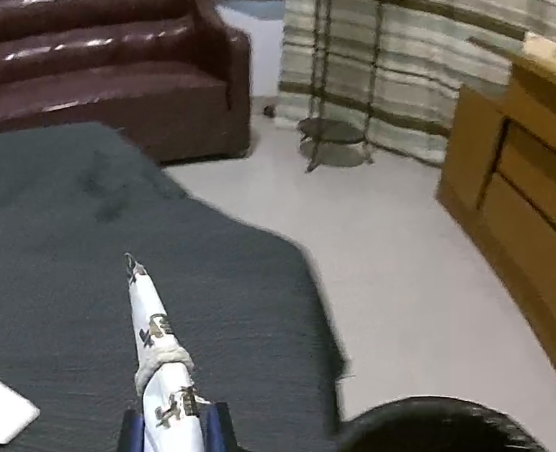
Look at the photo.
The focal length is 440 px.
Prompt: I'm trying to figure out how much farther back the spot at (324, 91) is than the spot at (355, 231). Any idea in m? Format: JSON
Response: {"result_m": 0.56}

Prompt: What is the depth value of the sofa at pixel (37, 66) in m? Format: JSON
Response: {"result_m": 1.63}

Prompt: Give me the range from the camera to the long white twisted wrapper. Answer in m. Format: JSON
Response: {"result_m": 0.11}

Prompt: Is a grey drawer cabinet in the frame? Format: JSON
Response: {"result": false}

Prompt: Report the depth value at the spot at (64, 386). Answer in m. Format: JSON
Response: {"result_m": 0.16}

